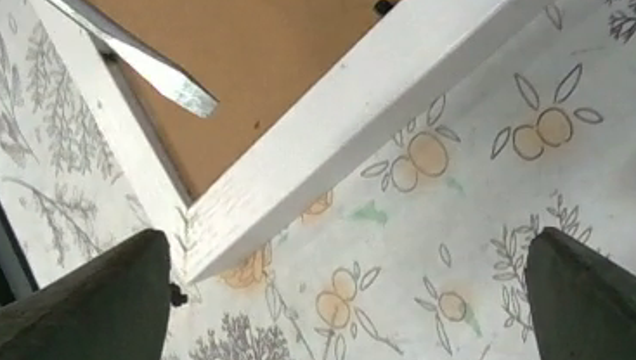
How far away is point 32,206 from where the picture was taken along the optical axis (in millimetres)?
326

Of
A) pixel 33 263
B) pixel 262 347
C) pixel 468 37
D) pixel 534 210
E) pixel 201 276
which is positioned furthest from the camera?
pixel 33 263

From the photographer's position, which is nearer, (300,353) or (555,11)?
(555,11)

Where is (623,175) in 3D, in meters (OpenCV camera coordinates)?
(0.073, -0.001, 0.176)

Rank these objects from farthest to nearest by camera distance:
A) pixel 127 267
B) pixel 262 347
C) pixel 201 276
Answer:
pixel 262 347, pixel 201 276, pixel 127 267

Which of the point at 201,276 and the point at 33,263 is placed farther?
the point at 33,263

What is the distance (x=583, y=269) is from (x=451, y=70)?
0.081m

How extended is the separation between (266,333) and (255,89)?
0.088 meters

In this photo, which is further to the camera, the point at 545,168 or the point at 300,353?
the point at 300,353

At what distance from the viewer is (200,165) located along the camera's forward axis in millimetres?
229

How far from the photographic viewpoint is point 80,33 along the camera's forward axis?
9.81 inches

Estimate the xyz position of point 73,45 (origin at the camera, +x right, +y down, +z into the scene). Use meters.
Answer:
(-0.082, -0.045, 0.254)

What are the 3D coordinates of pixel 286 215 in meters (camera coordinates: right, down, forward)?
(-0.009, 0.011, 0.228)

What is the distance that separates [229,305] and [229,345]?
0.015 metres

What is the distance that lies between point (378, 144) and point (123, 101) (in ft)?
0.281

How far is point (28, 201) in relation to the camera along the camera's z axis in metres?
0.327

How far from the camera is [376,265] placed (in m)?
0.223

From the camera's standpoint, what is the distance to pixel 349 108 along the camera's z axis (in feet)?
0.626

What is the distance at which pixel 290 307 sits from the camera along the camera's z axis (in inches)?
9.70

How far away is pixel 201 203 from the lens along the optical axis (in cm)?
22.6

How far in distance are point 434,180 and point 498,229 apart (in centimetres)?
2.2

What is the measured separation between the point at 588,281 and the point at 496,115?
0.089m

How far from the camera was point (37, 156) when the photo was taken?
1.042 ft
